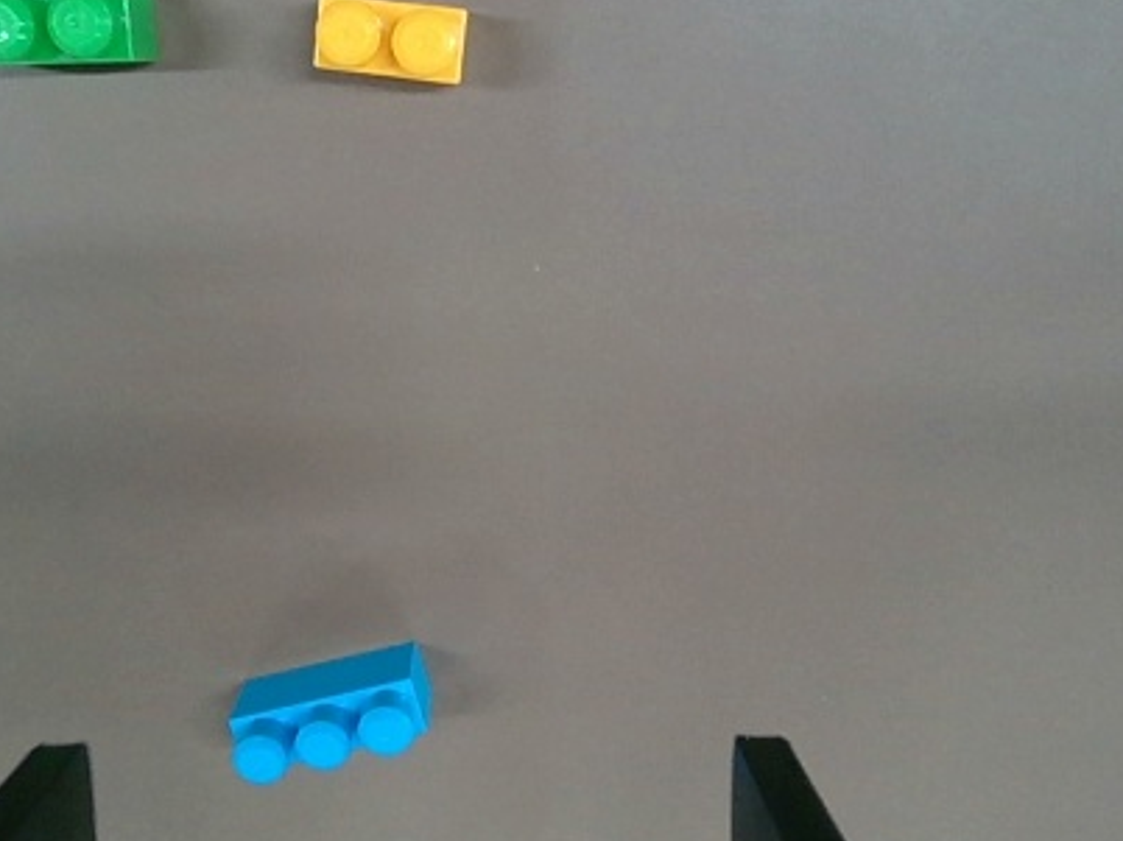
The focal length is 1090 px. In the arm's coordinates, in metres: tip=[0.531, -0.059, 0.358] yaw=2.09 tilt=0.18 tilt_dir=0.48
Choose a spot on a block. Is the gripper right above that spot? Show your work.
Block: pixel (314, 713)
Going straight down, the gripper lands at: (467, 277)
Error right in the picture ≈ -0.082 m
Error up in the picture ≈ -0.212 m
Picture right, in the arm's axes = (cos(yaw), sin(yaw)) = (cos(2.09), sin(2.09)) = (-0.496, 0.868)
Picture up, in the arm's axes = (-sin(yaw), cos(yaw)) = (-0.868, -0.496)
Move = error right × picture right + error up × picture up = -0.082 × (-0.496, 0.868) + (-0.212) × (-0.868, -0.496) = (0.225, 0.034) m
Target = tip + move = (0.531, -0.059) + (0.225, 0.034) = (0.756, -0.025) m
Length of the move = √(0.225² + 0.034²) = 0.228 m
Lined up (within 0.02 m)? 0.228 ≥ 0.02, so no
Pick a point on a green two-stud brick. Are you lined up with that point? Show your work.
Green two-stud brick: pixel (51, 23)
Going straight down, the gripper lands at: (467, 277)
Error right in the picture ≈ -0.164 m
Error up in the picture ≈ 0.119 m
Picture right, in the arm's axes = (cos(yaw), sin(yaw)) = (cos(2.09), sin(2.09)) = (-0.496, 0.868)
Picture up, in the arm's axes = (-sin(yaw), cos(yaw)) = (-0.868, -0.496)
Move = error right × picture right + error up × picture up = -0.164 × (-0.496, 0.868) + 0.119 × (-0.868, -0.496) = (-0.022, -0.201) m
Target = tip + move = (0.531, -0.059) + (-0.022, -0.201) = (0.509, -0.260) m
Length of the move = √((-0.022)² + (-0.201)²) = 0.202 m
Lined up (within 0.02 m)? 0.202 ≥ 0.02, so no
